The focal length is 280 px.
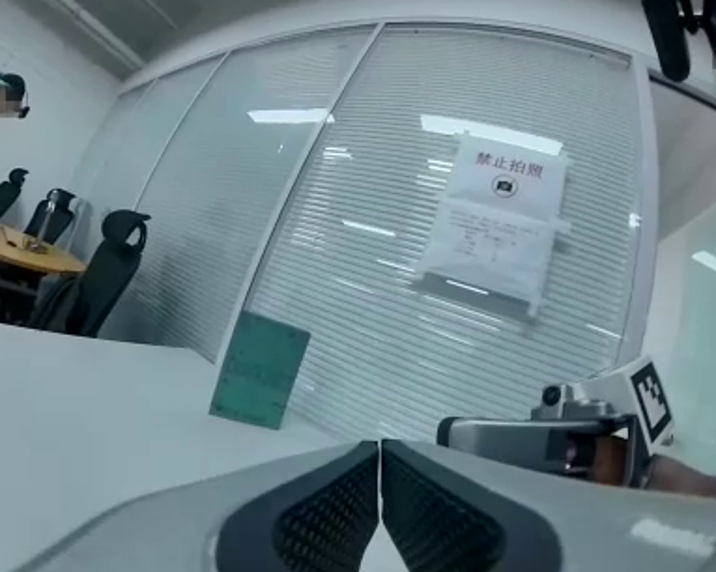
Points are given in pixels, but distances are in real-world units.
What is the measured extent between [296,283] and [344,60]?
1054 mm

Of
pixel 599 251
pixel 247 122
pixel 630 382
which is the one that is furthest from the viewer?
pixel 247 122

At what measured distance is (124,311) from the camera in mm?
1308

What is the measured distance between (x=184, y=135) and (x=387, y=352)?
171.3 cm

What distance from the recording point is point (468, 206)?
0.727 m

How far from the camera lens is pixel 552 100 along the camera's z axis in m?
0.726

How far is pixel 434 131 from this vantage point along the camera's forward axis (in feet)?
2.788

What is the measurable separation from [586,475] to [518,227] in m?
0.667

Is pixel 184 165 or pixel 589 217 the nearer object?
pixel 589 217

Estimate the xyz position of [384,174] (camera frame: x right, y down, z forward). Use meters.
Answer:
(0.080, -0.358, 0.875)

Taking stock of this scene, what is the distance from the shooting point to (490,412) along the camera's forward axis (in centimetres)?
60.0

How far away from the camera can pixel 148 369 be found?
2.244ft

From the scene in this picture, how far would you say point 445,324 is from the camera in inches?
27.42

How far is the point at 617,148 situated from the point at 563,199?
289mm

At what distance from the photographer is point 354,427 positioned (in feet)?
2.349

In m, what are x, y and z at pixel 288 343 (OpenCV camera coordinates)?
(-0.164, 0.133, 0.652)

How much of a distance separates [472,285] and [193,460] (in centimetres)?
71.2

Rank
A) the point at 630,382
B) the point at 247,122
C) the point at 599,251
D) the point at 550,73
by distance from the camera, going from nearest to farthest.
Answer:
1. the point at 630,382
2. the point at 599,251
3. the point at 550,73
4. the point at 247,122

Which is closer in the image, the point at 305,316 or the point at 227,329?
the point at 305,316

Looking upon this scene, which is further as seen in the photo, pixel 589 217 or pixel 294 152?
pixel 294 152

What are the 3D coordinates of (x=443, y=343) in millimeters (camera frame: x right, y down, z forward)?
(218, 145, 686)

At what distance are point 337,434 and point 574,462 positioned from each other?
70.1cm

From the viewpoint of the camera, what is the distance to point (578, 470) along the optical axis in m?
0.124
